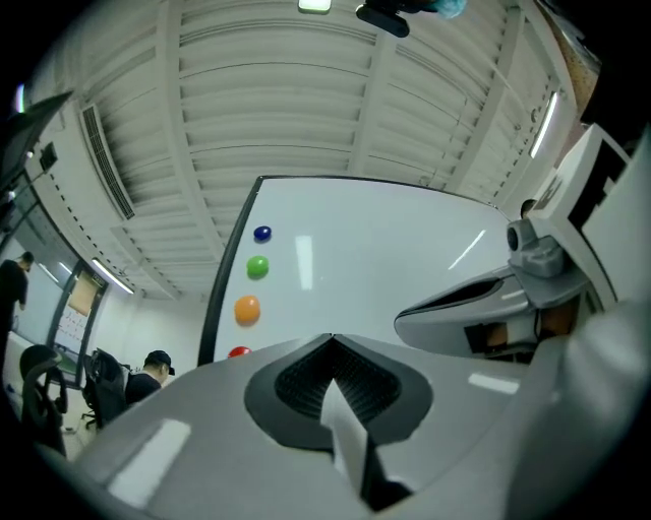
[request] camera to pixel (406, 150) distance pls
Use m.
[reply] 1.343 m
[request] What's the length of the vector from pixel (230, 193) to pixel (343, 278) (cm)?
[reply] 177.9 cm
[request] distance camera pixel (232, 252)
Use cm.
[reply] 19.8 cm
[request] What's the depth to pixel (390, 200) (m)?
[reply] 0.352 m
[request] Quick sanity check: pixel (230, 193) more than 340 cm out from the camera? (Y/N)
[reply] N
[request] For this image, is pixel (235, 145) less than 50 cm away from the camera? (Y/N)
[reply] N
